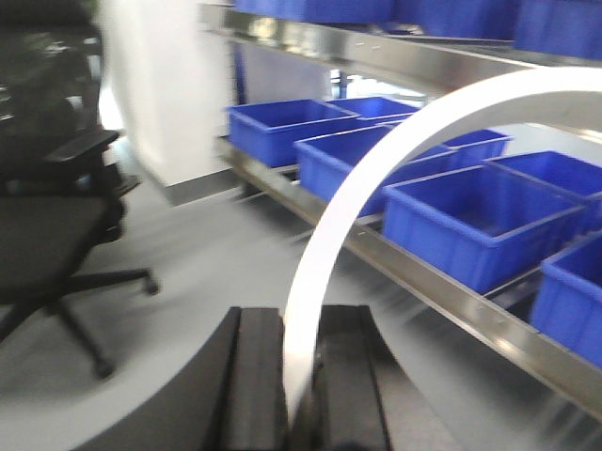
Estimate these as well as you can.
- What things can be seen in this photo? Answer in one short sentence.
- There is a curved white tube in a black gripper, a black office chair, and blue bins along metal rails.
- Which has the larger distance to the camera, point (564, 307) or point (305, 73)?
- point (305, 73)
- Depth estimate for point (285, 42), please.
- roughly 1.39 m
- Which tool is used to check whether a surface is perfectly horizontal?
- A spirit level
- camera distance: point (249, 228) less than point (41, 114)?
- no
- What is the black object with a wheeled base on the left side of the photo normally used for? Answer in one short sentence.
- It is normally used for sitting on.
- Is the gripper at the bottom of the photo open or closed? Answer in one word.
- Closed
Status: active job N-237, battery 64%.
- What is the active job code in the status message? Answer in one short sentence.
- The active job code is N-237.
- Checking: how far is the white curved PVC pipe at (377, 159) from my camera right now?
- roughly 0.12 m
